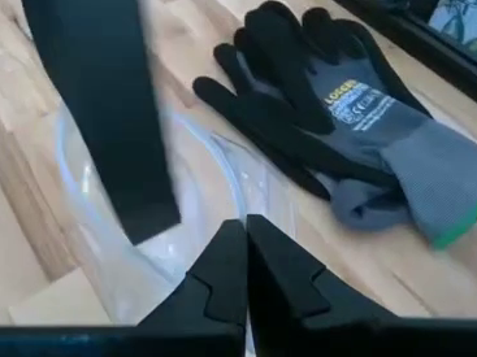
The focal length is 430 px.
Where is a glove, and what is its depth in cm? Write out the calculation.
Location: (316, 107)
Edges: (243, 28), (468, 227)
Size in pixels = sqrt((468 - 243)^2 + (227 - 28)^2) = 300 px
Physical size: about 21.3 cm
Depth = focal length * physical size / size in pixels = 430 * 21.3 / 300 = 30.5 cm
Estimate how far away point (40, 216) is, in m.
0.26
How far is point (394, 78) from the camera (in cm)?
31.8
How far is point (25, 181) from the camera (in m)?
0.28
